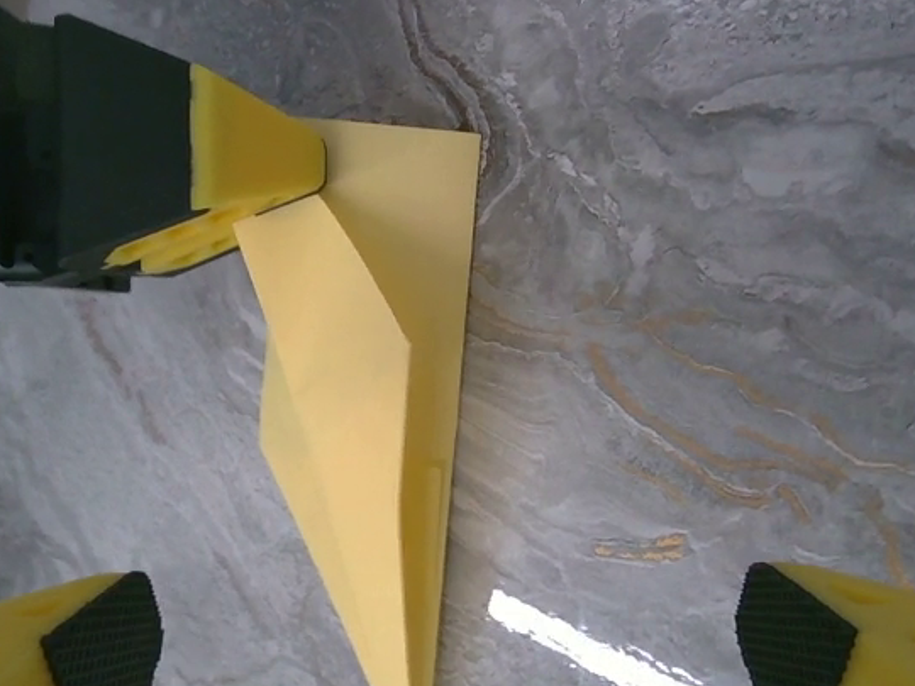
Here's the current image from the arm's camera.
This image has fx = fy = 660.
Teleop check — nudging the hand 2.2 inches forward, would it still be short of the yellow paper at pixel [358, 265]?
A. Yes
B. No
A. Yes
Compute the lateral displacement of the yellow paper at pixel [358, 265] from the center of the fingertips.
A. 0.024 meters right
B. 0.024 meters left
B. 0.024 meters left
